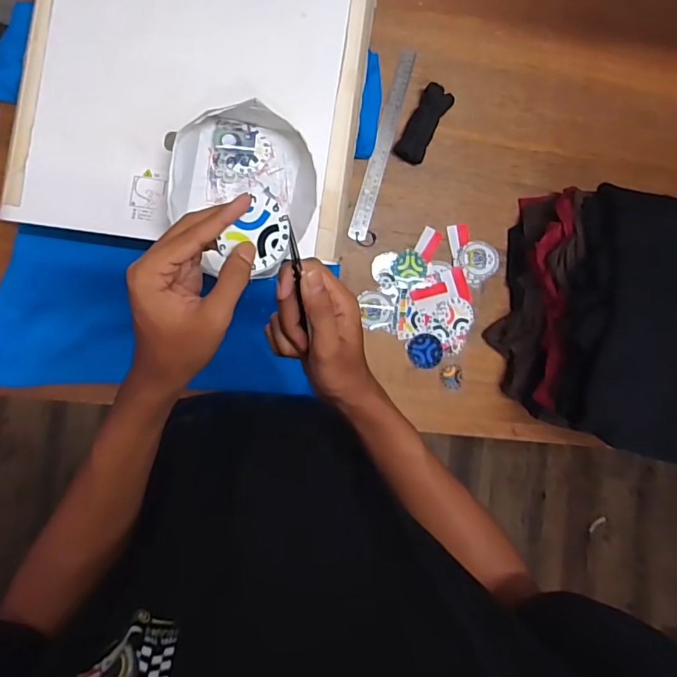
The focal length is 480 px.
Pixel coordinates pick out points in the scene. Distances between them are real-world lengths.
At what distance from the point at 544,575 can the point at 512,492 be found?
10.65 inches

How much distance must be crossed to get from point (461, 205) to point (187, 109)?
18.01 inches

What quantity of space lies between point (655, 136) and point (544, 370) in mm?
462

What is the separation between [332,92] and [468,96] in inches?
12.31

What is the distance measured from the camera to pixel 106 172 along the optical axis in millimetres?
526

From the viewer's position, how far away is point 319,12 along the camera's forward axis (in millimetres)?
547

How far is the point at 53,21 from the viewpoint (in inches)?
19.34

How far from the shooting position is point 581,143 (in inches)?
31.48

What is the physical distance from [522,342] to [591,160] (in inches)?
13.01

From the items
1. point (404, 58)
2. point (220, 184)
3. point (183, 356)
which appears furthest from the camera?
point (404, 58)

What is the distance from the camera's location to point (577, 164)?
79.8 centimetres

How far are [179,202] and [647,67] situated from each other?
32.33 inches

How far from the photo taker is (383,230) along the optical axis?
30.02 inches

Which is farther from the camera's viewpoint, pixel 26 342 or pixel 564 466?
pixel 564 466

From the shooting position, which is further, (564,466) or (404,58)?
(564,466)

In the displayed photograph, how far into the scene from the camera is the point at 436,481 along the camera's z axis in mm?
453

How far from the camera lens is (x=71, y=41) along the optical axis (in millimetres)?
497

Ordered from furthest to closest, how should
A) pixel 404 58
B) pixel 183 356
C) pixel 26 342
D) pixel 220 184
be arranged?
pixel 404 58 → pixel 26 342 → pixel 220 184 → pixel 183 356

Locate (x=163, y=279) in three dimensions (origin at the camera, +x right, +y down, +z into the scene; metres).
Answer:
(-0.122, -0.042, 0.326)

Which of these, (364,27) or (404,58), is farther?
(404,58)

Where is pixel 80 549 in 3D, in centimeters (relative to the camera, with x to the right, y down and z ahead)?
(-18.8, 14.9, 36.4)

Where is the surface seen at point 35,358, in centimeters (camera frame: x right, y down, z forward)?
(-42.1, 2.5, 65.0)

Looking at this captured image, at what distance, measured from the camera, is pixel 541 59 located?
788mm
